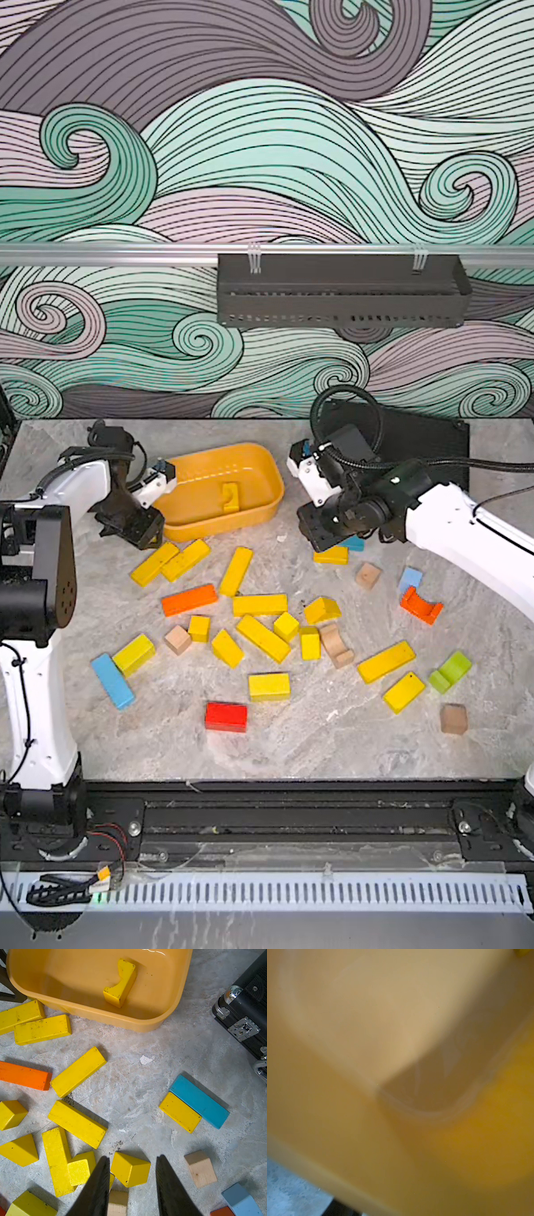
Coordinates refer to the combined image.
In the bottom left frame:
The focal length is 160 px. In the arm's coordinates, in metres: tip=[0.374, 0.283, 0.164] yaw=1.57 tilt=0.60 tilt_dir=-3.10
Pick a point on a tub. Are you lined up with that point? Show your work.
Tub: pixel (146, 1024)
Spot straight below the gripper: (131, 1122)
Gap right in the image ≈ 0.019 m
Gap up in the image ≈ 0.122 m
Image right, in the arm's axes = (cos(yaw), sin(yaw)) = (cos(1.57), sin(1.57)) = (0.001, 1.000)
Image up, in the arm's axes = (-sin(yaw), cos(yaw)) = (-1.000, 0.001)
Move = gap right * image right + gap up * image up = 0.019 * (0.001, 1.000) + 0.122 * (-1.000, 0.001) = (-0.122, 0.019) m
New position = tip + move = (0.374, 0.283) + (-0.122, 0.019) = (0.252, 0.302) m
Length of the move = sqrt((-0.122)^2 + 0.019^2) = 0.123 m
Lined up (within 0.02 m)? 0.123 >= 0.02, so no
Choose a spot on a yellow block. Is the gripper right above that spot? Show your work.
Yellow block: pixel (130, 1169)
Spot straight below the gripper: (131, 1122)
Gap right in the image ≈ -0.001 m
Gap up in the image ≈ -0.056 m
Image right, in the arm's axes = (cos(yaw), sin(yaw)) = (cos(1.57), sin(1.57)) = (0.001, 1.000)
Image up, in the arm's axes = (-sin(yaw), cos(yaw)) = (-1.000, 0.001)
Move = gap right * image right + gap up * image up = -0.001 * (0.001, 1.000) + (-0.056) * (-1.000, 0.001) = (0.056, -0.001) m
New position = tip + move = (0.374, 0.283) + (0.056, -0.001) = (0.430, 0.282) m
Length of the move = sqrt(0.056^2 + (-0.001)^2) = 0.056 m
Lined up (within 0.02 m)? 0.056 >= 0.02, so no
